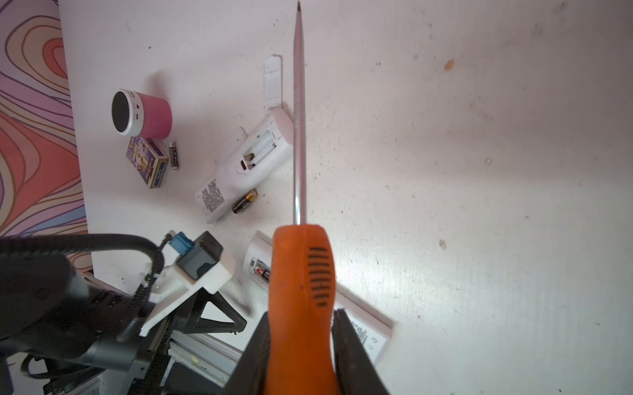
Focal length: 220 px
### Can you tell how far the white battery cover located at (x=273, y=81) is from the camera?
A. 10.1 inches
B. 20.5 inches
A

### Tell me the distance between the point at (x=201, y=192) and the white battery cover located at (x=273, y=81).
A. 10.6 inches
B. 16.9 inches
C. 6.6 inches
C

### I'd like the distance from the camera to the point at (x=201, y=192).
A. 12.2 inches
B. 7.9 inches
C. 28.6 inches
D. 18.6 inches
A

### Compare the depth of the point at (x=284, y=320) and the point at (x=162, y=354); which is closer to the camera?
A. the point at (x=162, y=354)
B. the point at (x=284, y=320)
B

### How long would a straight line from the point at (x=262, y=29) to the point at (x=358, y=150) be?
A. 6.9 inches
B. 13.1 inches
A

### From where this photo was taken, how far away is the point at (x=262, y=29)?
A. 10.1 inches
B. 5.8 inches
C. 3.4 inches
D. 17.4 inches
A

